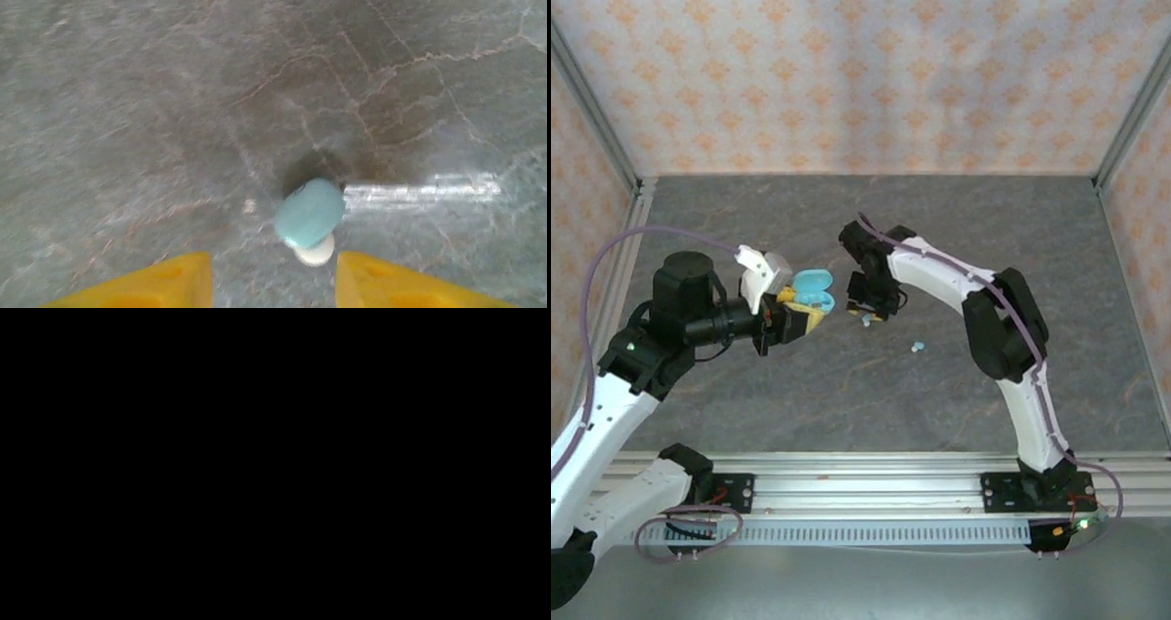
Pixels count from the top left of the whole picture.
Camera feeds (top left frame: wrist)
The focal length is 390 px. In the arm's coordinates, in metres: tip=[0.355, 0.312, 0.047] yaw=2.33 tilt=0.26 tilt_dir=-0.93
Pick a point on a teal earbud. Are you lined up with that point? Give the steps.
Teal earbud: pixel (309, 214)
Going straight down, the gripper lands at: (287, 232)
Gap right in the image ~ 0.006 m
Gap up in the image ~ 0.006 m
Image right, in the arm's axes = (cos(yaw), sin(yaw)) = (cos(2.33), sin(2.33)) = (-0.688, 0.725)
Image up, in the arm's axes = (-sin(yaw), cos(yaw)) = (-0.725, -0.688)
Move = gap right * image right + gap up * image up = 0.006 * (-0.688, 0.725) + 0.006 * (-0.725, -0.688) = (-0.008, 0.000) m
New position = tip + move = (0.355, 0.312) + (-0.008, 0.000) = (0.347, 0.312) m
Distance to move = sqrt((-0.008)**2 + 0.000**2) = 0.008 m
Lined up (within 0.02 m)? 0.008 < 0.02, so yes
